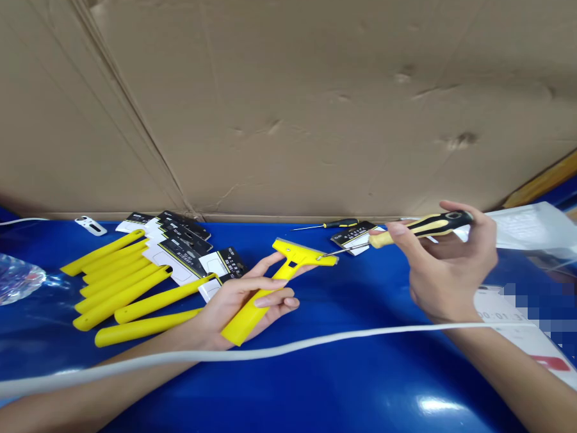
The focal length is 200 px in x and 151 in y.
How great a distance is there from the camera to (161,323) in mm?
247

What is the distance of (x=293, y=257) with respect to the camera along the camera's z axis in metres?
0.307

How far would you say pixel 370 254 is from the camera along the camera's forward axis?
1.346 ft

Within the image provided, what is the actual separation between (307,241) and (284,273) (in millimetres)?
158

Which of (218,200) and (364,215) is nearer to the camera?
(218,200)

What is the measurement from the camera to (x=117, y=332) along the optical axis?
237 mm

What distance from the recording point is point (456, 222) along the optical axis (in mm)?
228

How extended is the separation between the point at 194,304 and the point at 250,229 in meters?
0.216

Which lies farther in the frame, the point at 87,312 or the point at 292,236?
the point at 292,236

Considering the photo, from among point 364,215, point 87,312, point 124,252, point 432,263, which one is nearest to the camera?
point 432,263

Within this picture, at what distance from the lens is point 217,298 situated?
234 mm

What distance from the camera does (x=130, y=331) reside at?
238 mm

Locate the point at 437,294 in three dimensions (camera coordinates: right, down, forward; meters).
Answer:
(0.152, 0.107, 0.220)

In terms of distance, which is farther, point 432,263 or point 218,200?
point 218,200

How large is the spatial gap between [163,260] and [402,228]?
360mm

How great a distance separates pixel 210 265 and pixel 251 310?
0.149 m

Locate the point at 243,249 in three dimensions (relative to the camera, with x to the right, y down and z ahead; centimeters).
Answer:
(-9.0, 8.8, 39.4)

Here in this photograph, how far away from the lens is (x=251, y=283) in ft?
0.803

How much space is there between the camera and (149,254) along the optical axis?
0.325 meters

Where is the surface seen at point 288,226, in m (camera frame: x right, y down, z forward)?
(-0.002, 0.032, 0.463)

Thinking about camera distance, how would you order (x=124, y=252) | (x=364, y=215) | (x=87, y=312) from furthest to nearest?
(x=364, y=215) → (x=124, y=252) → (x=87, y=312)

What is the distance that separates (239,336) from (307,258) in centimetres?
15.5

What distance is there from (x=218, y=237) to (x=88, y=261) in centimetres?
23.7
